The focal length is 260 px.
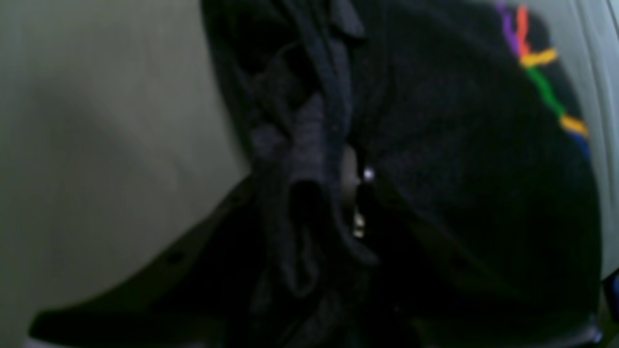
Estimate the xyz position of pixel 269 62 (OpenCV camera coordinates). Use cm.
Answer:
(-2.0, -5.1, 11.7)

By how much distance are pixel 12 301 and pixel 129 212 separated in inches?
1.95

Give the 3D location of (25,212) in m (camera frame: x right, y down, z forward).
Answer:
(-0.110, 0.014, 0.098)

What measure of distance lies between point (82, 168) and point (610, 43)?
15.81 inches

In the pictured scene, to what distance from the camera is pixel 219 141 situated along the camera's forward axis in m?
0.122

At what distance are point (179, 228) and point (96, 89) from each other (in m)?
0.067

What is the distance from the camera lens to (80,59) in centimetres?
10.7

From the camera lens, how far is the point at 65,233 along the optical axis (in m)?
0.101

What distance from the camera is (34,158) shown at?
100 mm

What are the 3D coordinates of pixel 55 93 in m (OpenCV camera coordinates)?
(-0.104, -0.034, 0.103)

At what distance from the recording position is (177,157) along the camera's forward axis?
0.379 feet

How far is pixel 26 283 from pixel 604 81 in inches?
15.58

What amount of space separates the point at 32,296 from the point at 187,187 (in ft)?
0.221

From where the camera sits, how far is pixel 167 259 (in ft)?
0.209

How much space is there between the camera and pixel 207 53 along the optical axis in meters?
0.121

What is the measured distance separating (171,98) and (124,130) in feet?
0.077

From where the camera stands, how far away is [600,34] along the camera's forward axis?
22.8cm

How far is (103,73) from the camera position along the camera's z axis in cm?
10.9
